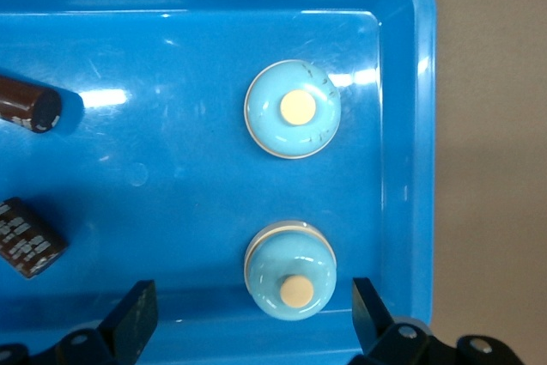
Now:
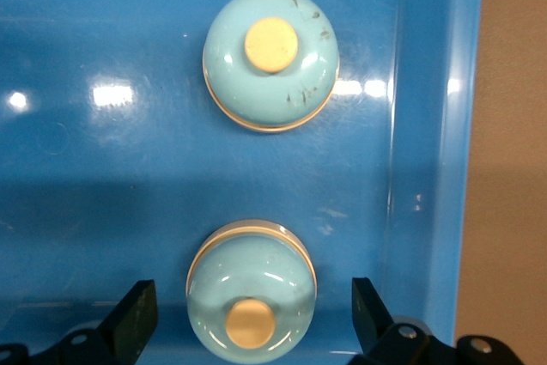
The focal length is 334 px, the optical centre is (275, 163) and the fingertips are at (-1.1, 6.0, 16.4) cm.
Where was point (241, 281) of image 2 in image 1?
[286, 264]
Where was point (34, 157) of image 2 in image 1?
[123, 188]
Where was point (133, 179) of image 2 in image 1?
[197, 199]
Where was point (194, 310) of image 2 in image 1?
[254, 286]
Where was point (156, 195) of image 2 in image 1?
[215, 209]
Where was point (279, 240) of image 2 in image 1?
[307, 234]
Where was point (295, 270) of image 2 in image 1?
[321, 254]
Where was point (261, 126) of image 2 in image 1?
[290, 156]
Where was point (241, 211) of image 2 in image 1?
[277, 215]
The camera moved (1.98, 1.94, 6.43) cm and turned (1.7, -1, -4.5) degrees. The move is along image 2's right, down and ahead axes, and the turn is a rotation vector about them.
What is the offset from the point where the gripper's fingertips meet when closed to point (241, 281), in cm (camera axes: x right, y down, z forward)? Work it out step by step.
In image 1: (286, 264)
Lens distortion: small
Corrected for the turn = (286, 264) rotated by (-1.7, 1, 4.5) degrees = (284, 276)
Disparity in x = 284 - 241 = 43 px
Pixels from centre = 284 - 275 = 9 px
Depth = (focal length × move right - pixels from centre × move ahead) / disparity = (334 × 1.98 - 9 × 6.43) / 43 = (661.32 - 57.87) / 43 = 603.45 / 43 = 14.0 cm
Right of the camera = (x - centre x) × depth / focal length = (241 - 275) × 14.0 / 334 = -1.4 cm
Down from the camera = (y - centre y) × depth / focal length = (281 - 163) × 14.0 / 334 = 4.9 cm
From the fingertips = (right, down, depth) - fingertips = (-1.4, 4.9, 14.0) - (-1.1, 6.0, 16.4) = (-0.3, -1.1, -2.4) cm
Is that point where the fingertips would close? maybe
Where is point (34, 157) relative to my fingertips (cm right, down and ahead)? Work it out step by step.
In image 1: (123, 188)
Lens distortion: small
Corrected for the turn = (123, 188) rotated by (-1.7, 1, 4.5) degrees = (128, 186)
Disparity in x = 128 - 34 = 94 px
Pixels from centre = 128 - 275 = -147 px
Depth = (focal length × move right - pixels from centre × move ahead) / disparity = (334 × 1.98 - (-147) × 6.43) / 94 = (661.32 - (-945.21)) / 94 = 1606.53 / 94 = 17.1 cm
Right of the camera ≈ -12.5 cm
Down from the camera ≈ -0.3 cm
From the fingertips = (right, down, depth) - fingertips = (-12.5, -0.3, 17.1) - (-1.1, 6.0, 16.4) = (-11.4, -6.3, 0.7) cm
Is that point where the fingertips would close? no
